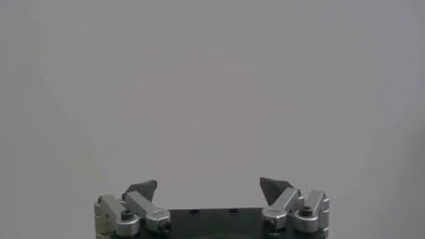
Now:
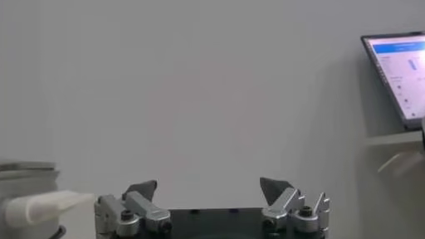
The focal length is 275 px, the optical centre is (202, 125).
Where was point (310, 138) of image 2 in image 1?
[396, 216]
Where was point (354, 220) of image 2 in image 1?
out of view
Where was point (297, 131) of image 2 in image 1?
[377, 206]
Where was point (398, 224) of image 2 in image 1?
out of view
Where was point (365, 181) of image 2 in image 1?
out of view
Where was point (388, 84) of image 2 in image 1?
out of view
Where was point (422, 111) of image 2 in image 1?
out of view
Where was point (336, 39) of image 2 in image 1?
out of view
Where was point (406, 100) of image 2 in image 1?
out of view
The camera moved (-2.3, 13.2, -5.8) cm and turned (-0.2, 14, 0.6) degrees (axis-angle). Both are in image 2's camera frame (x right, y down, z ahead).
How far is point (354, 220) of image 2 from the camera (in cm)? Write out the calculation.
In image 1: out of view, so can't triangulate
Depth by eye ≈ 59.9 cm
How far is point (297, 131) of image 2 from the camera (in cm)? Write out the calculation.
In image 1: (377, 206)
Lens distortion: small
Corrected for the turn = (377, 206) rotated by (0.2, -14, -0.6) degrees = (294, 195)
Parallax in y = 195 - 131 = 64 px
Pixels from centre = 195 - 125 = 70 px
Depth = (focal length × move down - pixels from centre × move ahead) / parallax = (275 × 13.2 - 70 × (-5.8)) / 64 = (3630 - (-406)) / 64 = 4036 / 64 = 63.1 cm
